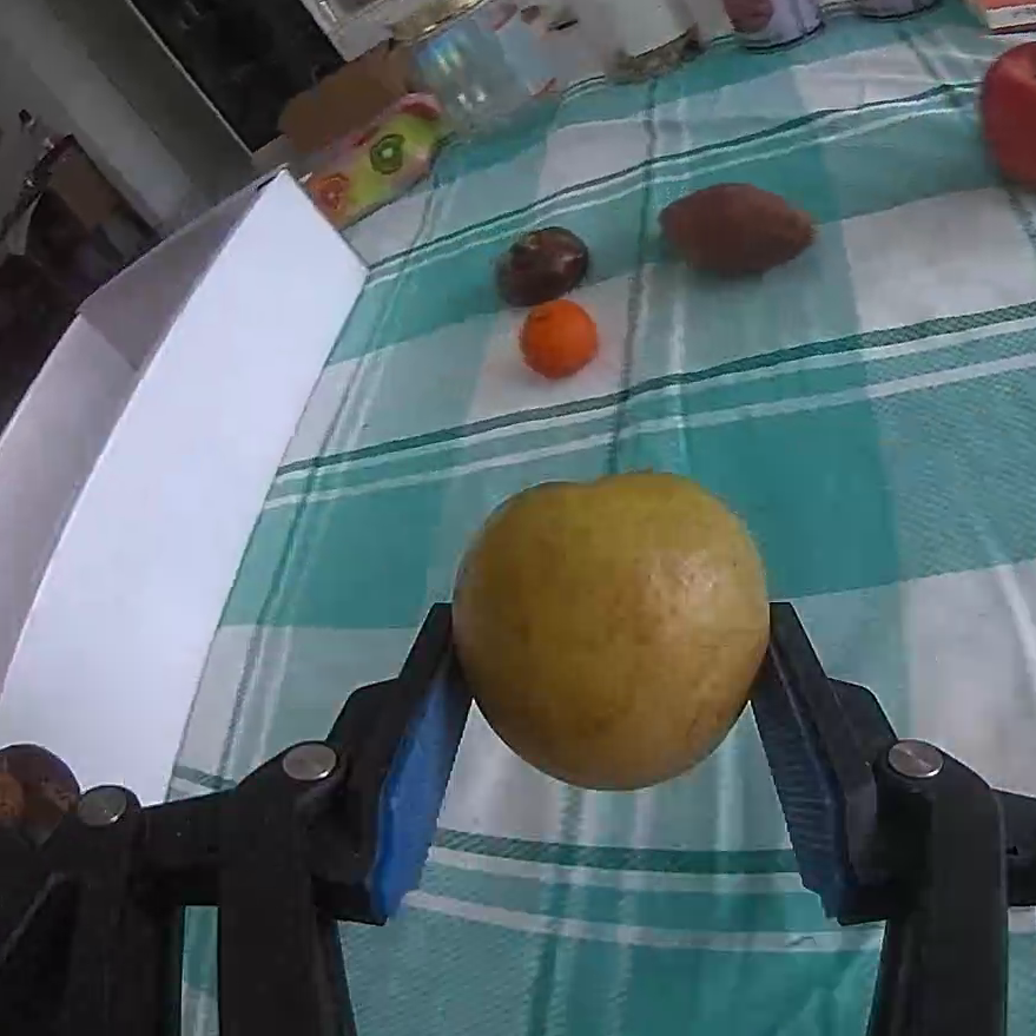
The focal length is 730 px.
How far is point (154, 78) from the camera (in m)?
3.43
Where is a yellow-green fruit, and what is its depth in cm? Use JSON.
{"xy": [606, 606], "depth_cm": 8.9}
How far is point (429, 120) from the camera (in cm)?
55.5
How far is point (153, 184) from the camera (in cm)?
364.7
